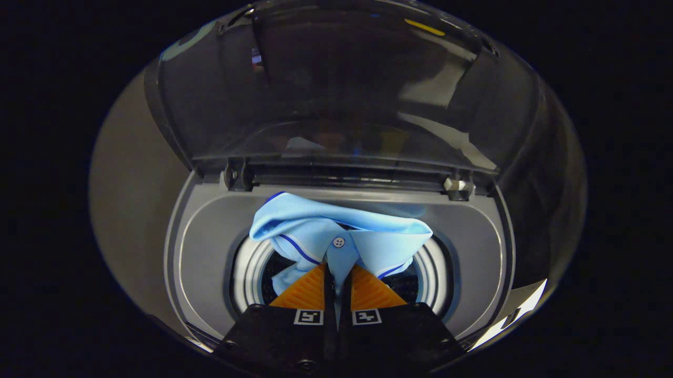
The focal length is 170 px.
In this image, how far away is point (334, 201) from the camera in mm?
161

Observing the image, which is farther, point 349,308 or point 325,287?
point 325,287

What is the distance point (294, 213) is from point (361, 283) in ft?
0.28

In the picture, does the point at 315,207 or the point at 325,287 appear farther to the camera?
the point at 315,207

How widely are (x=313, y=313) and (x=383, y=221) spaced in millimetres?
112

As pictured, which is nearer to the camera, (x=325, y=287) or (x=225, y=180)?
(x=325, y=287)

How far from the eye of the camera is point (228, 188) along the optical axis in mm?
156

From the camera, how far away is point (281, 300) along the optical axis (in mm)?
80

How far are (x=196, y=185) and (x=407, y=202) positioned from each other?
0.24m

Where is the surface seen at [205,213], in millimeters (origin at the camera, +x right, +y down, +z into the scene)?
(-146, 22, 146)

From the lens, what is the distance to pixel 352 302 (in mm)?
81

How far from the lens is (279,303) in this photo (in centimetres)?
7.8

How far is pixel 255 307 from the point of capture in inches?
2.43

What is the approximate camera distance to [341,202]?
0.530 feet

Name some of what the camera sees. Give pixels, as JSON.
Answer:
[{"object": "bright strip", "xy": [531, 300]}, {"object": "grey top-loading washing machine", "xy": [210, 236]}, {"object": "plain grey wall", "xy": [132, 174]}, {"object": "light blue polo shirt", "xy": [336, 231]}]

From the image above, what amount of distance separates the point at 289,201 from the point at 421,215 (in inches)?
5.27

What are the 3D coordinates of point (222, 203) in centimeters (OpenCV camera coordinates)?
(-12.7, 0.9, 15.5)

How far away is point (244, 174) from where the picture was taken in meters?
0.16
